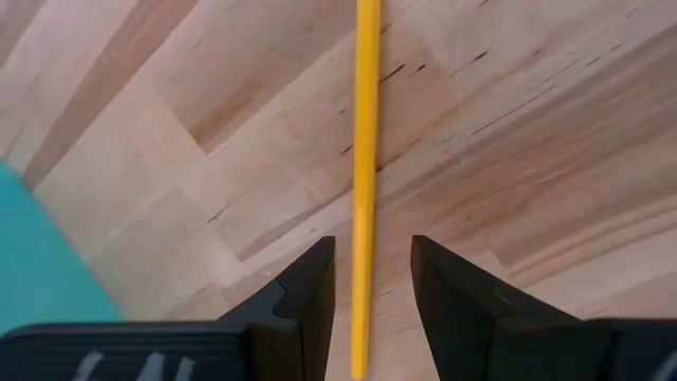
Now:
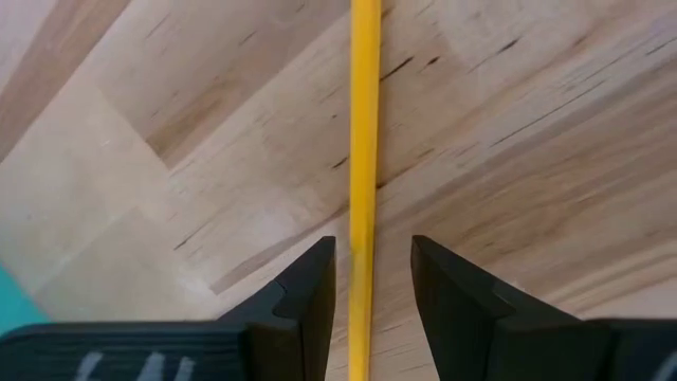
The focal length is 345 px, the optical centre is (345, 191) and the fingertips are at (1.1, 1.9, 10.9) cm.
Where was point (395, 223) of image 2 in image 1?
[391, 201]
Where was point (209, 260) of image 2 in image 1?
[236, 232]
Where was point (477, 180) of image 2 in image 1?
[457, 165]
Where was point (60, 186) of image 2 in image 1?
[116, 169]
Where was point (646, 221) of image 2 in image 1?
[596, 199]
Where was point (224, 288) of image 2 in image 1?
[248, 256]
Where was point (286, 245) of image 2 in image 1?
[300, 219]
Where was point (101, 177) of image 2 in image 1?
[149, 160]
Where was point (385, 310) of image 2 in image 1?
[383, 276]
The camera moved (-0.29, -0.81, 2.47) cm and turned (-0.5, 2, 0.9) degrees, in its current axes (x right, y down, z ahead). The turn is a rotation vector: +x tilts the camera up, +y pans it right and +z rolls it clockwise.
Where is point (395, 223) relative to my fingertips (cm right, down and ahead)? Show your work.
In image 1: (391, 201)
Lens distortion: small
Corrected for the turn = (391, 201) rotated by (0.5, -2, -0.9) degrees = (379, 197)
Shift in y = 197 - 223 = -26 px
Pixels from centre = 197 - 191 = 6 px
Depth = (focal length * move down - pixels from centre * move ahead) / shift = (345 * (-0.81) - 6 * 2.47) / (-26) = (-279.45 - 14.82) / (-26) = -294.27 / (-26) = 11.3 cm
Right of the camera = (x - centre x) * depth / focal length = (395 - 345) * 11.3 / 345 = 1.6 cm
Down from the camera = (y - centre y) * depth / focal length = (223 - 191) * 11.3 / 345 = 1.0 cm
Offset = (right, down, depth) - fingertips = (1.6, 1.0, 11.3) - (1.1, 1.9, 10.9) = (0.5, -0.9, 0.4) cm
Would the fingertips close on that exact spot? maybe
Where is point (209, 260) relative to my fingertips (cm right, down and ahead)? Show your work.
In image 1: (236, 232)
Lens distortion: small
Corrected for the turn = (236, 232) rotated by (0.5, -2, -0.9) degrees = (223, 231)
Shift in y = 231 - 260 = -29 px
Pixels from centre = 231 - 191 = 40 px
Depth = (focal length * move down - pixels from centre * move ahead) / shift = (345 * (-0.81) - 40 * 2.47) / (-29) = (-279.45 - 98.8) / (-29) = -378.25 / (-29) = 13.0 cm
Right of the camera = (x - centre x) * depth / focal length = (209 - 345) * 13.0 / 345 = -5.1 cm
Down from the camera = (y - centre y) * depth / focal length = (260 - 191) * 13.0 / 345 = 2.6 cm
Offset = (right, down, depth) - fingertips = (-5.1, 2.6, 13.0) - (1.1, 1.9, 10.9) = (-6.2, 0.7, 2.1) cm
Would the fingertips close on that exact spot? no
